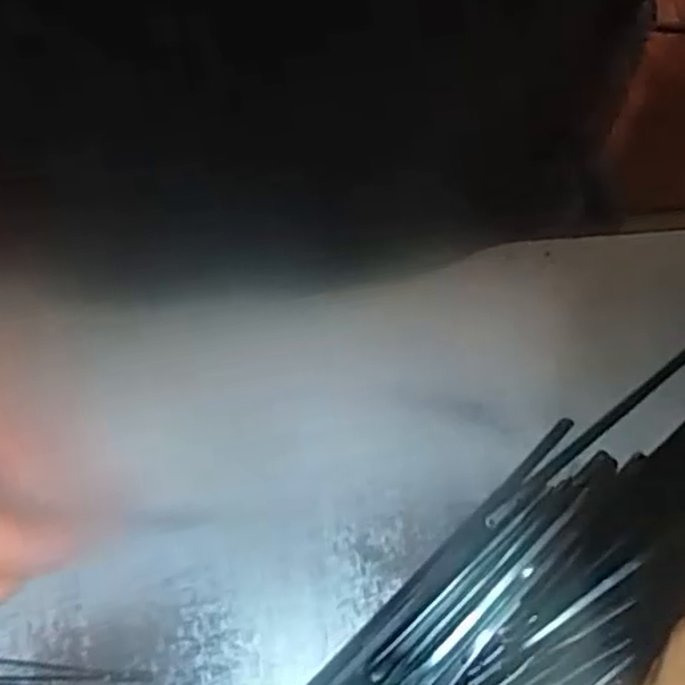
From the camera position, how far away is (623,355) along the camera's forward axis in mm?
287

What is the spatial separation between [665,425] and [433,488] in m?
0.082

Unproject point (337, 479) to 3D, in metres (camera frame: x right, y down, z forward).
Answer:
(-0.001, 0.047, 0.287)

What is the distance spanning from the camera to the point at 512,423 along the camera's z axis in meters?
0.284

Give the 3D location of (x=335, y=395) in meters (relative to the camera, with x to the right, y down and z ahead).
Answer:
(-0.002, 0.019, 0.293)

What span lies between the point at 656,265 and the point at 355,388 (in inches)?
4.61

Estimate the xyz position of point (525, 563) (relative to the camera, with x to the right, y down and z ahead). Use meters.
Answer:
(0.059, 0.071, 0.262)

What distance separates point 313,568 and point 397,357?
0.077 meters

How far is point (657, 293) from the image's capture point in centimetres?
29.2

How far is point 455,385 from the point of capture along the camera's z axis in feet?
0.953

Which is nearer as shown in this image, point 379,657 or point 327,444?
point 379,657

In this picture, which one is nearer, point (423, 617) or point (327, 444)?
point (423, 617)

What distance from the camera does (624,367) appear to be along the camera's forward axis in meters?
0.285

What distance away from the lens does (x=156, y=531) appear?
0.287 meters

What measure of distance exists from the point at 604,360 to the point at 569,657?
4.01 inches

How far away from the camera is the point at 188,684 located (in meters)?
0.270

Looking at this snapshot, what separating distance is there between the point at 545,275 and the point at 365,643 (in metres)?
0.143

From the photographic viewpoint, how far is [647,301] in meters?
0.292

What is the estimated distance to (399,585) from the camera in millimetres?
271

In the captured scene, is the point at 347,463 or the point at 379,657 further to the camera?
the point at 347,463

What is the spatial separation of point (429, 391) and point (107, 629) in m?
0.130
